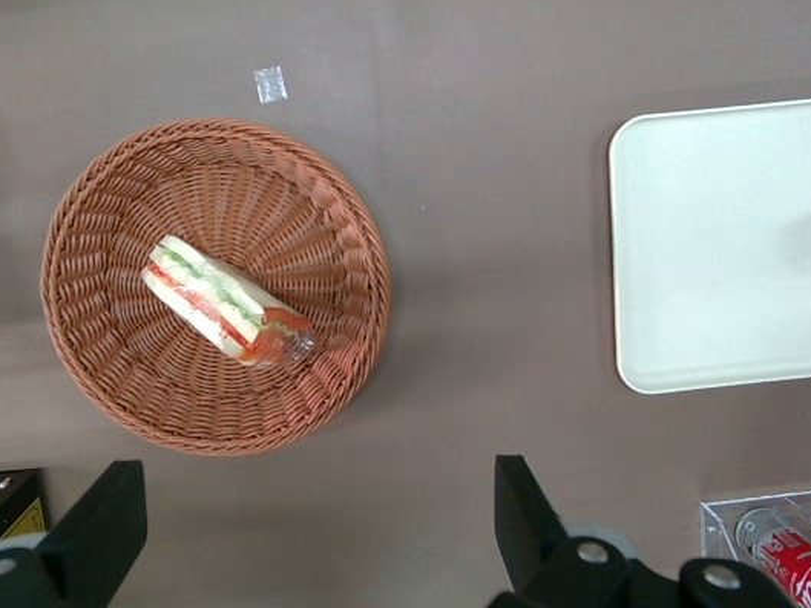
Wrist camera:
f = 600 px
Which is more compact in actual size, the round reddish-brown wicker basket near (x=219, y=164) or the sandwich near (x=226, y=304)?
The sandwich
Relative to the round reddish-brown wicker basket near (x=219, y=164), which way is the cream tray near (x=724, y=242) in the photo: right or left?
Right
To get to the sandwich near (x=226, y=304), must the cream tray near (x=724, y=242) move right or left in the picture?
Left
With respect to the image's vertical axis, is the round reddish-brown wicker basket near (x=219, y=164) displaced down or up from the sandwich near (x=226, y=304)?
Up
